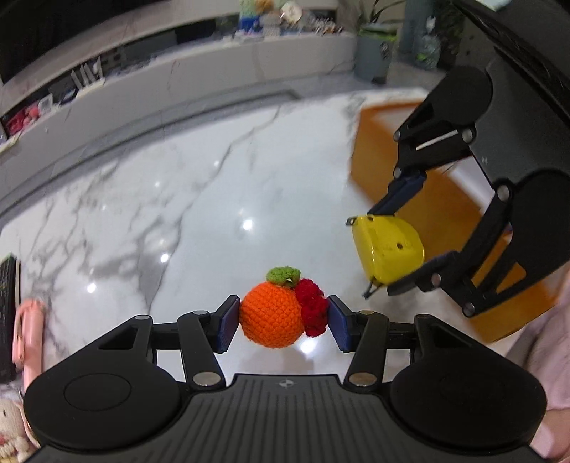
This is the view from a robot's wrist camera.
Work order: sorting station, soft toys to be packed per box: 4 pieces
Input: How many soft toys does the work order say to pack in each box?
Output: The work order says to pack 4 pieces in each box.
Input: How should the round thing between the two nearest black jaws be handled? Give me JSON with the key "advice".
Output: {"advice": "Grip it gently from both sides so it isn't squashed, and avoid snagging its surface."}
Input: If you measured from the camera, would the white marble table @ [177, 213] or the orange box @ [377, 150] be closer? Reply in plain English.
Output: From the camera's viewpoint, the closer of the white marble table @ [177, 213] and the orange box @ [377, 150] is the orange box.
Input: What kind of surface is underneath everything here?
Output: A white marble-patterned tabletop
Input: What's the depth of point [256, 334] in this frame? Report lengths in m. Reply in plain English.
Output: The distance between the lens and point [256, 334] is 0.130 metres.
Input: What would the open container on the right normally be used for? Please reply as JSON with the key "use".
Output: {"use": "holding or storing things"}
